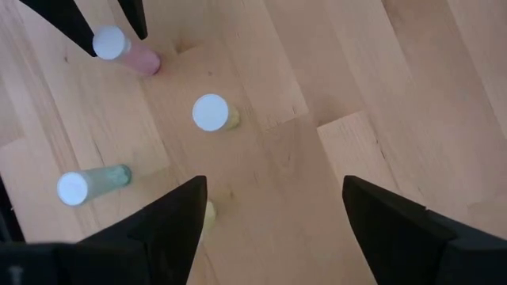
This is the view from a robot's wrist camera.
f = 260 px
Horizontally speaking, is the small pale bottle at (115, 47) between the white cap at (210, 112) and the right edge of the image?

No.

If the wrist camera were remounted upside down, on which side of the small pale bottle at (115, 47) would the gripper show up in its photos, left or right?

Left.

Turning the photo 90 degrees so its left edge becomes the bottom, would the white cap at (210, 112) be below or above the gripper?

Below.

